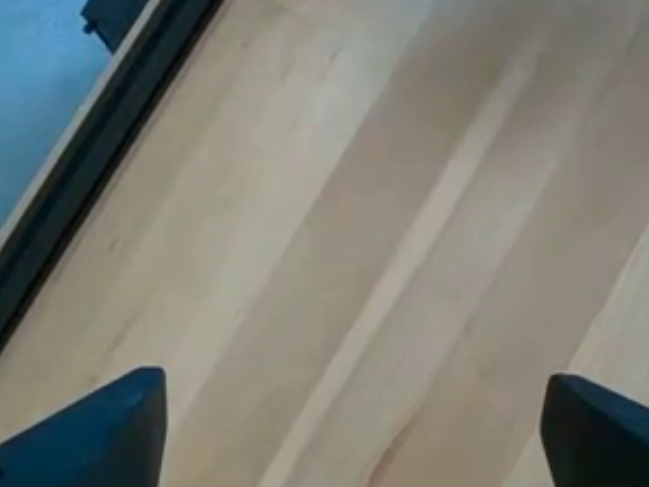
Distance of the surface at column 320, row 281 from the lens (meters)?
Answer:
I'd estimate 0.355 meters.
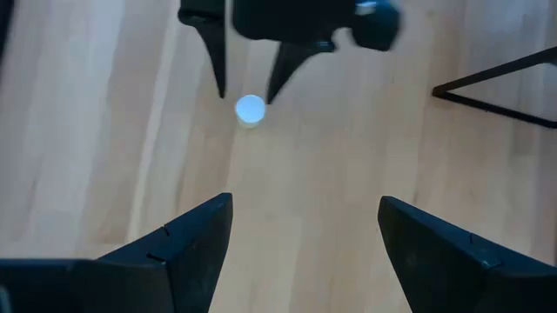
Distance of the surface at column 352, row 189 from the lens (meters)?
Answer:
I'd estimate 0.348 meters.
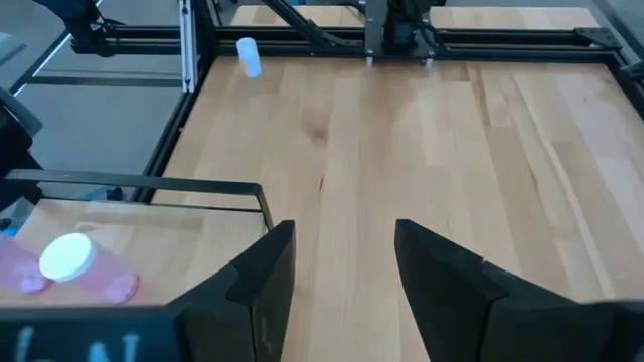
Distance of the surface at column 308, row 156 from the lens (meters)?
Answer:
I'd estimate 0.485 meters.
